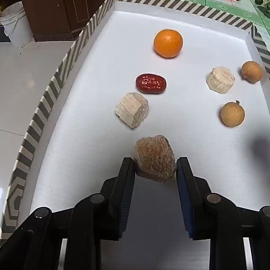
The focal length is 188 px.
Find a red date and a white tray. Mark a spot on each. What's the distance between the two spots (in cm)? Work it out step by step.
Red date: at (151, 84), depth ≈ 17.4 cm
White tray: at (133, 6), depth ≈ 25.1 cm
Offset in the image plane ≈ 13.9 cm
Depth offset = 25.1 − 17.4 = 7.7 cm
Total distance = √(offset in the image plane² + depth offset²) = √(13.9² + 7.7²) = 15.9 cm
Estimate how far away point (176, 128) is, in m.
0.168
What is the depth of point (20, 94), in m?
1.072
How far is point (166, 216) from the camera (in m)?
0.127
